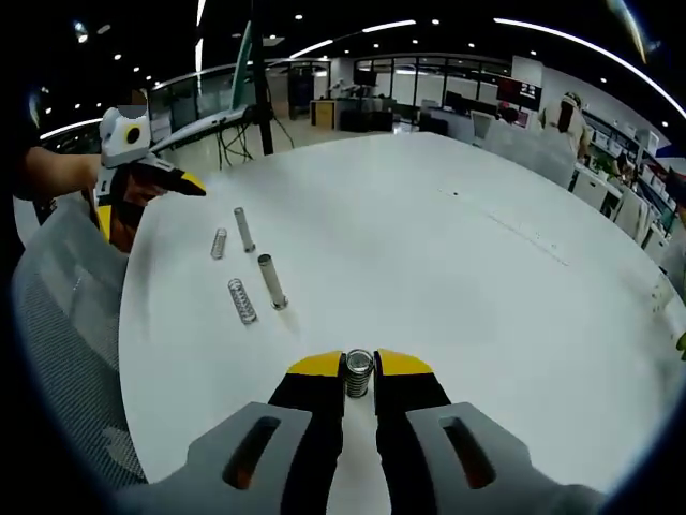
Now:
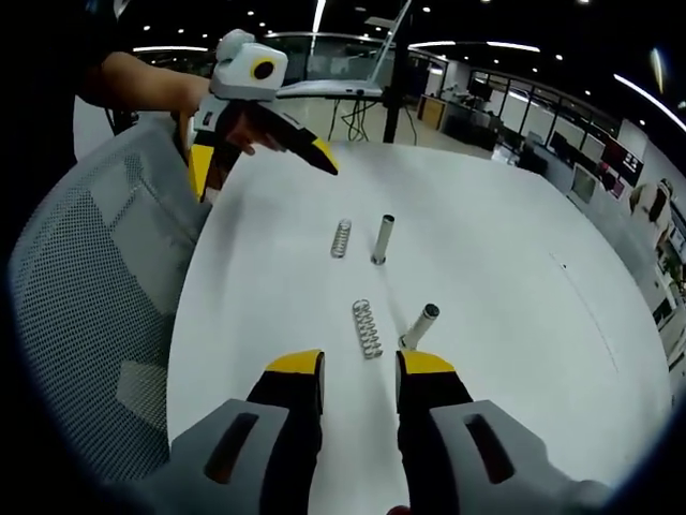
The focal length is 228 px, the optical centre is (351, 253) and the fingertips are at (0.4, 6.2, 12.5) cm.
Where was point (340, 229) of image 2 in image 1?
[217, 237]
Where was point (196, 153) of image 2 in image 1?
[101, 214]
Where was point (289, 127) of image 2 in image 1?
[164, 172]
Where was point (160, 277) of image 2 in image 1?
[102, 335]
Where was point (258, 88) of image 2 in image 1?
[134, 150]
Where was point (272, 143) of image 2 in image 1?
[157, 190]
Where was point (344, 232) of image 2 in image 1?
[221, 238]
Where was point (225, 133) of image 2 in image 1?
[122, 195]
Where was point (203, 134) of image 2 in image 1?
[102, 198]
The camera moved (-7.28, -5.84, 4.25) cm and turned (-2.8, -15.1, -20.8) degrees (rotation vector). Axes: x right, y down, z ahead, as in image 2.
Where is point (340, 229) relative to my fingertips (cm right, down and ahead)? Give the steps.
In image 1: (217, 237)
Lens distortion: too large to triangulate
Depth ≈ 27.4 cm
Right of the camera = (x − centre x) × depth ÷ focal length = (340 − 351) × 27.4 ÷ 228 = -1.3 cm
Down from the camera = (y − centre y) × depth ÷ focal length = (229 − 253) × 27.4 ÷ 228 = -2.9 cm
From the fingertips = (right, down, depth) − fingertips = (-1.3, -2.9, 27.4) − (0.4, 6.2, 12.5) = (-1.7, -9.1, 14.9) cm
Would closing now pinch that exact spot? no
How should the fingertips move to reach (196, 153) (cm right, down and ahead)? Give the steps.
In image 1: (101, 214)
Lens distortion: too large to triangulate
Depth ≈ 13.6 cm
Right of the camera ≈ -12.2 cm
Down from the camera ≈ -7.9 cm
From the fingertips = (right, down, depth) − fingertips = (-12.2, -7.9, 13.6) − (0.4, 6.2, 12.5) = (-12.6, -14.1, 1.1) cm
Would closing now pinch that exact spot? no
